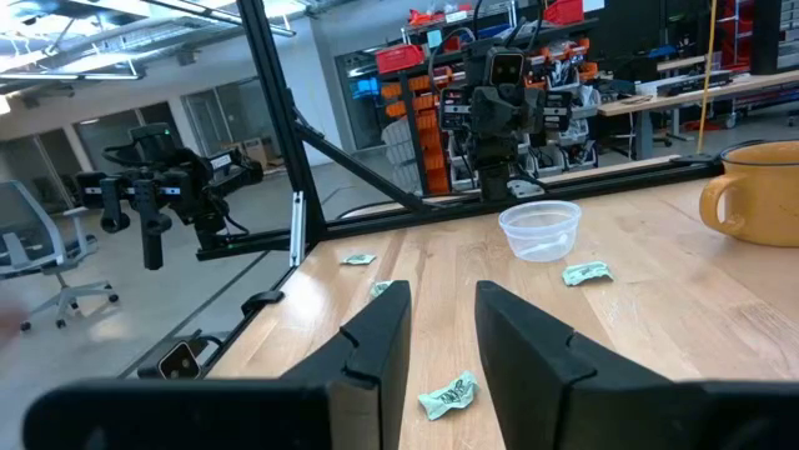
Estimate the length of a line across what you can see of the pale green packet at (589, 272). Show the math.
Actual size ≈ 5.0 cm
Edge pixels: (563, 277), (608, 269)
Size in pixels = sqrt((608 - 563)^2 + (277 - 269)^2) = 46 px
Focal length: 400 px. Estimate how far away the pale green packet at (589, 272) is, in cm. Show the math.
Distance = focal length * actual size / size in pixels = 400 * 5.0 / 46 = 43.5 cm
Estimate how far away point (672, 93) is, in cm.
207.1
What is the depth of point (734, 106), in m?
3.783
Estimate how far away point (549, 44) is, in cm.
204.1
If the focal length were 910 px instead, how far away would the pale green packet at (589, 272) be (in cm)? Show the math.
Distance = focal length * actual size / size in pixels = 910 * 5.0 / 46 = 98.9 cm
